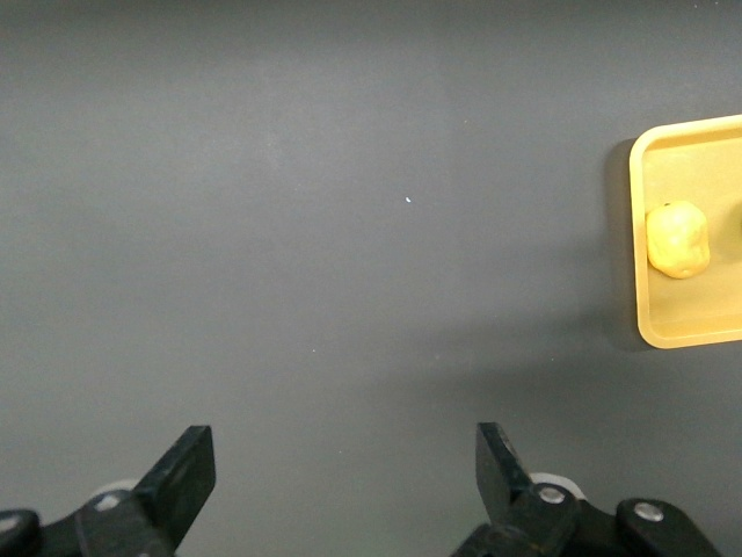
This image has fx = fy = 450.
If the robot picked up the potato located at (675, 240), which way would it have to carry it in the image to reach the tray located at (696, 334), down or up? down
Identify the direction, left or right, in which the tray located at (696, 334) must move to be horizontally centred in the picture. left
